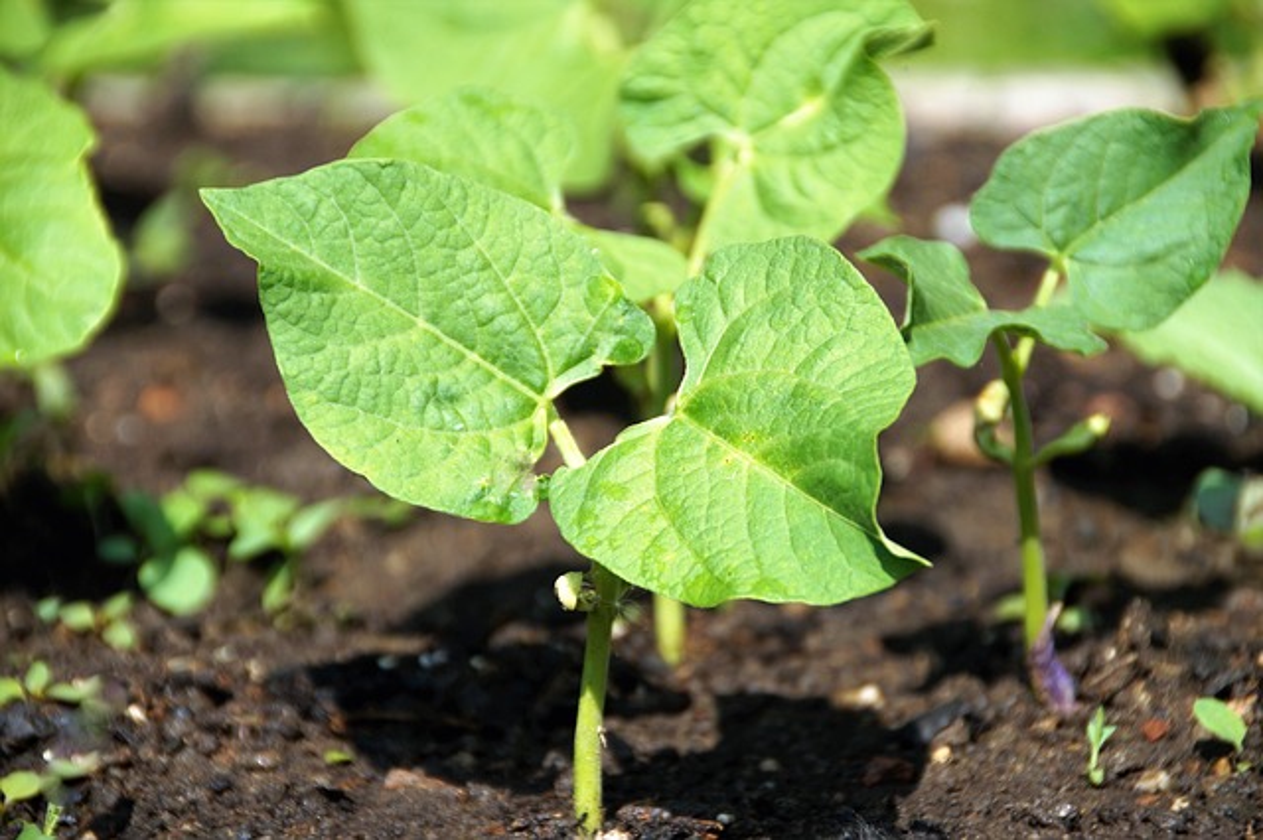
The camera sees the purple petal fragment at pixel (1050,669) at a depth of forty-three centimetres.
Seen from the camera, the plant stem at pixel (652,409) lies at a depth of forty-six centimetres.
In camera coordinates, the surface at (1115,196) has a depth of forty centimetres.
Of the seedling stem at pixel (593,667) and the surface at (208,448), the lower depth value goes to the seedling stem at pixel (593,667).
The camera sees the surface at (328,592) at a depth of fifty-one centimetres.
